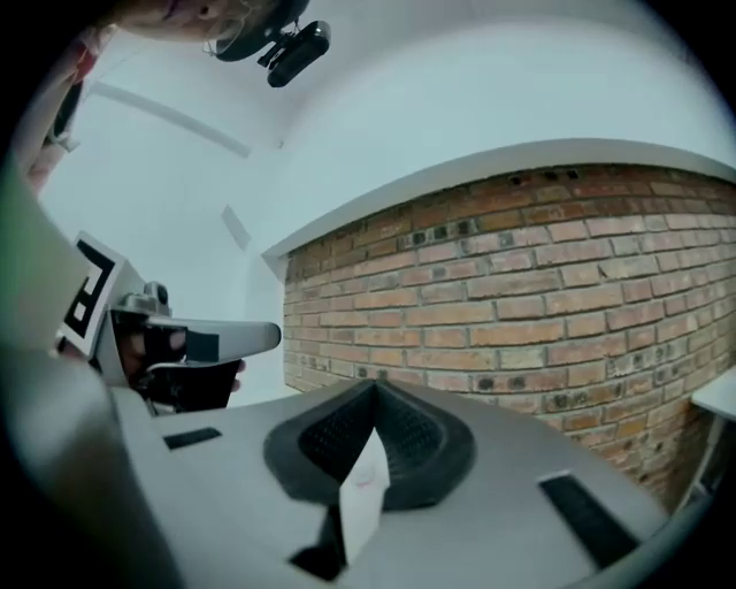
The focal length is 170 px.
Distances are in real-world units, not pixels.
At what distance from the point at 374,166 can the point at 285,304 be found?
75.4 centimetres

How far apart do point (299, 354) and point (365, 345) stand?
37.4 centimetres

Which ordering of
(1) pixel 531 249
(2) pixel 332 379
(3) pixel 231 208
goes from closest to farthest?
(1) pixel 531 249 → (2) pixel 332 379 → (3) pixel 231 208

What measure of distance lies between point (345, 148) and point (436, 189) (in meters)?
0.387

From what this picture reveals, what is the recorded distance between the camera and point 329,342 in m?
0.642

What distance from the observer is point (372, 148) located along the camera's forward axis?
1.505 feet

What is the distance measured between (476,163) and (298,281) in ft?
2.724

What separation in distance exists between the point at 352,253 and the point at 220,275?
718 mm

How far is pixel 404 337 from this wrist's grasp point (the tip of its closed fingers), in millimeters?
400

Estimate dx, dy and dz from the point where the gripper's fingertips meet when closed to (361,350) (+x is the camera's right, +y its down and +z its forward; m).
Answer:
(-0.031, 0.138, 0.451)

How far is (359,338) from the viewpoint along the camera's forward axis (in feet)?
1.869

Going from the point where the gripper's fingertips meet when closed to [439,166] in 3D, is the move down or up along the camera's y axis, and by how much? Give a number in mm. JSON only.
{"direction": "up", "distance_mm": 358}

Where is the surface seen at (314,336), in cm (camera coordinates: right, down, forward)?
(-24.5, 18.3, 69.3)

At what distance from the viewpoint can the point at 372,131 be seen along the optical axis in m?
0.473

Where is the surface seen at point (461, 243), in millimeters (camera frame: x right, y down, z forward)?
(243, -136, 435)

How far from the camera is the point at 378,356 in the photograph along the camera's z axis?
20.52 inches

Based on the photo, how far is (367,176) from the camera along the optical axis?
451 mm

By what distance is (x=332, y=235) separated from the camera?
72.0 cm

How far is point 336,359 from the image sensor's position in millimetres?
612

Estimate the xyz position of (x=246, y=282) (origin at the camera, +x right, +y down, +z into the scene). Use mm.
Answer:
(-606, -51, 722)

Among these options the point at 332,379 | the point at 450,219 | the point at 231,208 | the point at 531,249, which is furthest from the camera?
the point at 231,208

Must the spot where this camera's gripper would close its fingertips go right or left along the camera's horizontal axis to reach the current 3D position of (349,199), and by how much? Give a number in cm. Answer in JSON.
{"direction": "left", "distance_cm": 6.5}

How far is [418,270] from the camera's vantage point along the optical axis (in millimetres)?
495

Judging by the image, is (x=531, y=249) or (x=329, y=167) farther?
(x=329, y=167)

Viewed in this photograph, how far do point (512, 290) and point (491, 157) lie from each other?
324mm

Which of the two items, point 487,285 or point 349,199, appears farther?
point 349,199

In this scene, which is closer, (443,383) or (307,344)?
(443,383)
